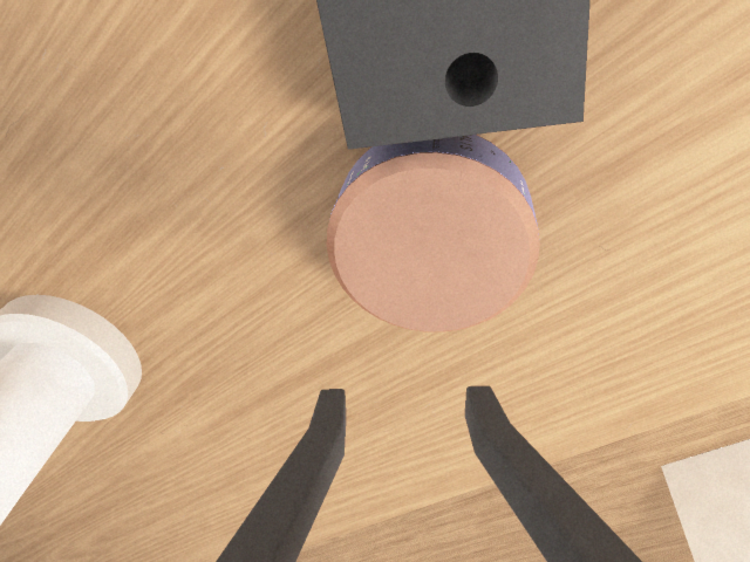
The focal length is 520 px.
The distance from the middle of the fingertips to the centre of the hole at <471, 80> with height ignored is 82 millimeters.
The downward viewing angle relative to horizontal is 53°.
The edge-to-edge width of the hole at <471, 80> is 17 millimeters.
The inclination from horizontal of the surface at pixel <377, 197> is 0°.
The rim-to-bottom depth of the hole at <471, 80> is 28 millimeters.
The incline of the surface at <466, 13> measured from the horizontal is 0°.
